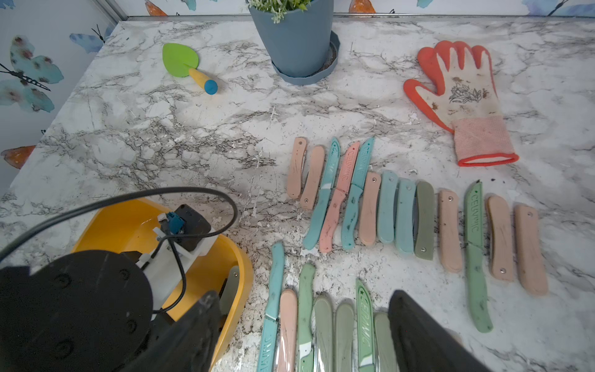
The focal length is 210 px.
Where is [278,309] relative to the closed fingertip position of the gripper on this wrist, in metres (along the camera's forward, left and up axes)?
(0.176, 0.026, -0.100)

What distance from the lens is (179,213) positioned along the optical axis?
0.220m

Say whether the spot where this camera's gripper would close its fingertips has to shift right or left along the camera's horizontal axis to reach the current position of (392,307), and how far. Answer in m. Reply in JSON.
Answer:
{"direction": "right", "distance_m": 0.042}

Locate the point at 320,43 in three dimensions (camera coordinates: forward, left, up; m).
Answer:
(0.332, -0.035, 0.210)

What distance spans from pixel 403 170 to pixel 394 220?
75 millimetres

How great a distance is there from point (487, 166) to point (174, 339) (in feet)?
1.300

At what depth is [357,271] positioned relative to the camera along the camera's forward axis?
0.278 meters

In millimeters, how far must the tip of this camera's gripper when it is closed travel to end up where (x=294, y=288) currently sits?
203

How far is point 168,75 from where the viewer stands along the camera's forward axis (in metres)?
0.457

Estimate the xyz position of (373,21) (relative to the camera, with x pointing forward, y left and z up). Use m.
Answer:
(0.430, -0.154, 0.315)

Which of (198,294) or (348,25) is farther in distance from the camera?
(348,25)

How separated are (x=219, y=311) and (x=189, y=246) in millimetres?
129

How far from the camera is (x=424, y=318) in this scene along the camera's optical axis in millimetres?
75

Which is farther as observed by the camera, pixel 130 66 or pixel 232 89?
pixel 130 66

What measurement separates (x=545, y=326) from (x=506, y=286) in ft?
0.154

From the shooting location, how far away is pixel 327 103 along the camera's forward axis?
0.376 meters

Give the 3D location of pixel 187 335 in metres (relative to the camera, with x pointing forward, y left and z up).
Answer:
(0.070, 0.038, -0.047)

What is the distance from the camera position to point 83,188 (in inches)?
15.15

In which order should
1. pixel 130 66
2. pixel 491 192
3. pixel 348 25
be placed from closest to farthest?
pixel 491 192, pixel 348 25, pixel 130 66

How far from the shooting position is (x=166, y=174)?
0.370m

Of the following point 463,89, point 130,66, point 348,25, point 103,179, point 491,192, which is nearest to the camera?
point 491,192

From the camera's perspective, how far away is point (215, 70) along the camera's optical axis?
0.442 m

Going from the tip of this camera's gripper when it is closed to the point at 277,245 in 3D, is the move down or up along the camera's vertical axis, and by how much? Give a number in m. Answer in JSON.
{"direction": "down", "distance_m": 0.029}

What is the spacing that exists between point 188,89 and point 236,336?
0.430 metres

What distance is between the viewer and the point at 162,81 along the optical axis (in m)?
0.452

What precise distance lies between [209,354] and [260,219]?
9.27 inches

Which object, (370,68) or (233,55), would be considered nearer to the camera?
(370,68)
